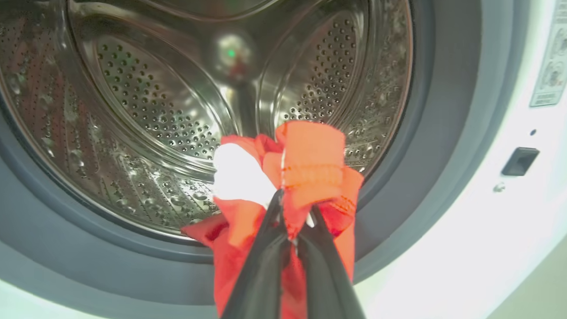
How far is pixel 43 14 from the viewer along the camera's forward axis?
346 mm

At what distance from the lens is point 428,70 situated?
0.179m

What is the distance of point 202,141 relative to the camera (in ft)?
1.724

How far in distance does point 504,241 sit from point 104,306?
12.81 inches

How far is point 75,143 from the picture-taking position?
376 millimetres

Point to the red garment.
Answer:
[313,155]

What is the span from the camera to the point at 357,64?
1.570 feet

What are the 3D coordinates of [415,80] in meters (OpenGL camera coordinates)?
(0.106, 0.063, -0.195)

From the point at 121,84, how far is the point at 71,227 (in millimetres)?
350

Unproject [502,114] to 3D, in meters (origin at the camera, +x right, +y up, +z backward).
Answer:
(0.139, 0.029, -0.148)

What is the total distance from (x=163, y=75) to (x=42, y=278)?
15.12 inches

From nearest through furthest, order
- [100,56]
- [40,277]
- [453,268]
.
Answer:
[40,277] < [453,268] < [100,56]

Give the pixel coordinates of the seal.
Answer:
[95,262]

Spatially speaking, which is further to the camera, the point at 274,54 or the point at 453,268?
the point at 274,54

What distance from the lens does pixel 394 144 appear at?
21.5 centimetres

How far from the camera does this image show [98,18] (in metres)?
0.402

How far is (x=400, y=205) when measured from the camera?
188 mm

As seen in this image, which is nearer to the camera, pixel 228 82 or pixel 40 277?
pixel 40 277

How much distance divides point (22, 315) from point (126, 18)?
420 millimetres
